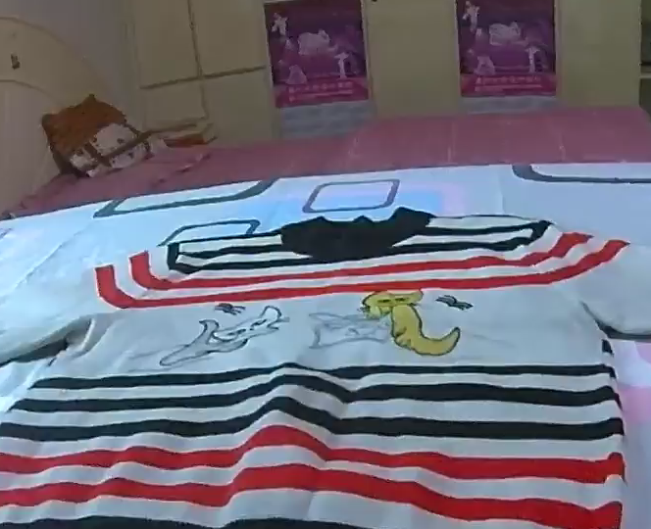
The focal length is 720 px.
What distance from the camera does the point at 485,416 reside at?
38.3cm

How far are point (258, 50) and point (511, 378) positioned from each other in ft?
8.248

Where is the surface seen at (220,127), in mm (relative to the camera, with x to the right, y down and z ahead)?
(-425, -555, 2849)

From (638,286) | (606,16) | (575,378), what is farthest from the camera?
(606,16)

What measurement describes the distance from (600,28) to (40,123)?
198.4 centimetres

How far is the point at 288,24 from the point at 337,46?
0.207 meters

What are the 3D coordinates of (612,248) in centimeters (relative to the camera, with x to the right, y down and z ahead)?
(24.6, -2.1, 59.5)

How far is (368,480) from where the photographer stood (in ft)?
1.117

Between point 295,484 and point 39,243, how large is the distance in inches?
25.40

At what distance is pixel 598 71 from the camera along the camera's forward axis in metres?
2.599

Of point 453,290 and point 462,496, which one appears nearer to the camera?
point 462,496

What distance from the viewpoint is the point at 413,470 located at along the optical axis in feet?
1.145

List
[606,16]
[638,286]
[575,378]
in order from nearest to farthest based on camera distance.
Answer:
[575,378] < [638,286] < [606,16]

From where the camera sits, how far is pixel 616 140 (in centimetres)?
180.4

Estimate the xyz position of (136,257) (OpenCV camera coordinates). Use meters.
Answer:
(-0.192, -0.013, 0.723)

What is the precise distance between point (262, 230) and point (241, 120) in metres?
2.163

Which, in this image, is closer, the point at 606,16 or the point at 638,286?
the point at 638,286

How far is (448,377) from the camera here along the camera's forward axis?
0.430m

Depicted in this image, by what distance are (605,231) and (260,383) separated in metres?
0.375

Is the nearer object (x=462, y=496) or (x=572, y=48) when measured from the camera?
(x=462, y=496)

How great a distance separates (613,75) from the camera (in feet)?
8.529

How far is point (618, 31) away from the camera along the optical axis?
2534mm

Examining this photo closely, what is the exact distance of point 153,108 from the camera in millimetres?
2833
